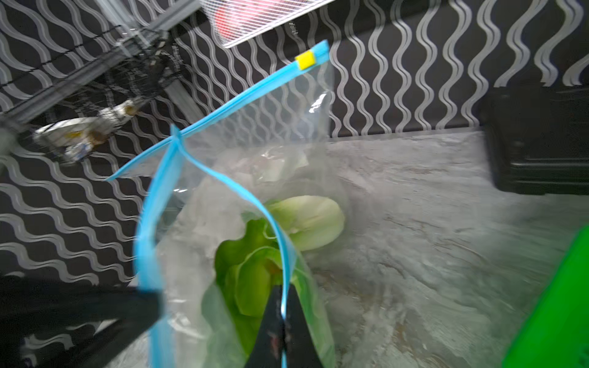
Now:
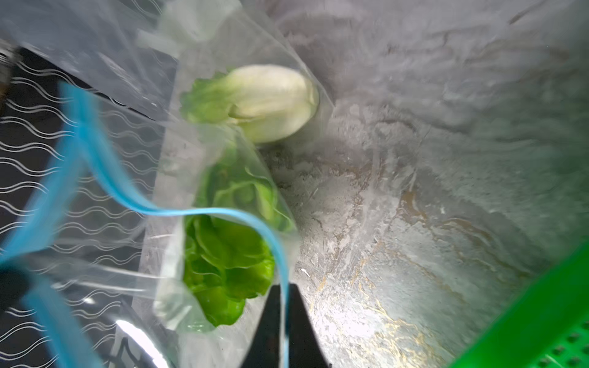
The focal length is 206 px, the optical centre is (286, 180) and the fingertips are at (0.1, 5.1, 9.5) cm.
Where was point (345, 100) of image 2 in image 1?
[356, 239]
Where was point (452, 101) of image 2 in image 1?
[428, 266]
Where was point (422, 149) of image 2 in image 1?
[409, 293]
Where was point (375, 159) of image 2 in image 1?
[376, 290]
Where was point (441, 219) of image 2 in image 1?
[424, 353]
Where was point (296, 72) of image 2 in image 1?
[335, 202]
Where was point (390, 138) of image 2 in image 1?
[387, 277]
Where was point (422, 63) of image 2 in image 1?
[408, 235]
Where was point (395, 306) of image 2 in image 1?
out of view
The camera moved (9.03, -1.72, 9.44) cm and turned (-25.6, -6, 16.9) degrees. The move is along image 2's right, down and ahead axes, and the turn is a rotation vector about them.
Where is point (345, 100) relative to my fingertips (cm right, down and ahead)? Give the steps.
Same point in image 1: (356, 239)
Lens distortion: small
Without the rotation = (356, 239) rotated by (25.6, 6, -16.9) degrees = (382, 120)
Disparity in x = 382 − 345 = 37 px
Pixels from centre = 382 − 286 = 96 px
Depth = (focal length × move right − pixels from centre × move ahead) / disparity = (206 × 9.03 − 96 × 9.44) / 37 = (1860.18 − 906.24) / 37 = 953.94 / 37 = 25.8 cm
Right of the camera ≈ 7.4 cm
Down from the camera ≈ -9.4 cm
Offset = (right, down, depth) − fingertips = (7.4, -9.4, 25.8) − (0.1, 5.1, 9.5) = (7.3, -14.5, 16.3) cm
Between the fingers? no
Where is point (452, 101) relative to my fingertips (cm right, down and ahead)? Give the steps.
Same point in image 1: (428, 266)
Lens distortion: small, but non-square pixels can throw off triangulation
Depth ≈ 19.5 cm
Right of the camera ≈ 15.8 cm
Down from the camera ≈ -7.0 cm
Offset = (right, down, depth) − fingertips = (15.8, -7.0, 19.5) − (0.1, 5.1, 9.5) = (15.7, -12.1, 10.0) cm
Between the fingers? no
